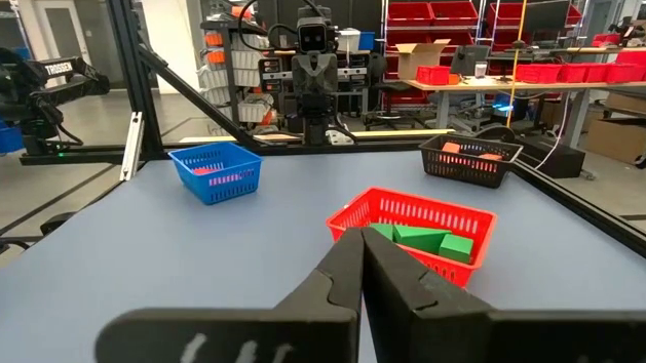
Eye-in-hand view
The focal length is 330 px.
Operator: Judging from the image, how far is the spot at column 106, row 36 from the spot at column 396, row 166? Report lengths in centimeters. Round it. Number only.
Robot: 460
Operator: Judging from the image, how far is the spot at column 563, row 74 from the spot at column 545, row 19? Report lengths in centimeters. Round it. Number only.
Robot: 148
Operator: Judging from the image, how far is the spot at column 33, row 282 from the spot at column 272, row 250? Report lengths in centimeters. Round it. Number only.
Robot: 25
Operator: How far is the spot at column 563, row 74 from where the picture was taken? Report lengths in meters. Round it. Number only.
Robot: 2.33
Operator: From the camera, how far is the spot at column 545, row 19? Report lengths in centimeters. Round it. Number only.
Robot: 336
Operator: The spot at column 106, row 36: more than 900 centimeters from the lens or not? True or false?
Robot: False.
